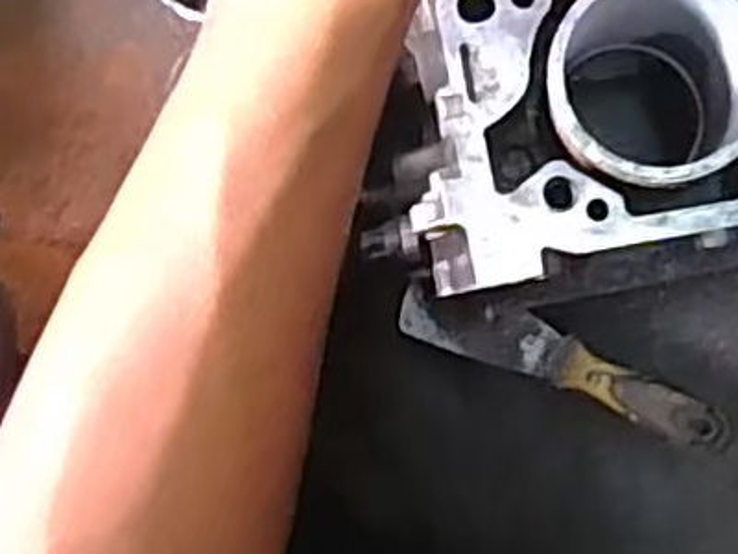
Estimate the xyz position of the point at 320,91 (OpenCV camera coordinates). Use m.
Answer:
(-0.012, -0.047, 0.281)

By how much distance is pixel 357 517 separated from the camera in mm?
656

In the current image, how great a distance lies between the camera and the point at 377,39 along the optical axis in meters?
0.289

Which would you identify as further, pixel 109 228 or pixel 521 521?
pixel 521 521

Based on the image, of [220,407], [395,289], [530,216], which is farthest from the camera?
[395,289]

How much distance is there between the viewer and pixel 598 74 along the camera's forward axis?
60.9 centimetres

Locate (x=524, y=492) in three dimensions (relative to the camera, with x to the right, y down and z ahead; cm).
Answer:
(9.8, 13.5, 70.9)

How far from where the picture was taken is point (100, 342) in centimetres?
27.6

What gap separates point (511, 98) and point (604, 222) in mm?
62

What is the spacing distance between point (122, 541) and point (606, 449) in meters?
0.507

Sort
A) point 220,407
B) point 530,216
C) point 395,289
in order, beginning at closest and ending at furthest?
point 220,407 → point 530,216 → point 395,289

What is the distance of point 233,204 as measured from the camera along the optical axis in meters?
0.272

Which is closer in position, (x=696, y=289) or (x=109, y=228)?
(x=109, y=228)

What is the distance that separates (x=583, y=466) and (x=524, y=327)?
0.119 metres

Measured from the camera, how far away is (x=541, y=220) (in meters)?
0.444

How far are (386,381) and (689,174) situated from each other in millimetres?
281

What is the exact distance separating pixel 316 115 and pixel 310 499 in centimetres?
39.4

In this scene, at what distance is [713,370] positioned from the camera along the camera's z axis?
70.4 centimetres

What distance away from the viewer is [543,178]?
443mm

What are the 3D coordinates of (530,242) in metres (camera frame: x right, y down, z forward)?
(0.064, -0.014, 0.444)

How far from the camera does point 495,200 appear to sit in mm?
446

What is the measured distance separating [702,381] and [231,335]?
0.501 meters

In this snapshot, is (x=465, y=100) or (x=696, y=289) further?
(x=696, y=289)
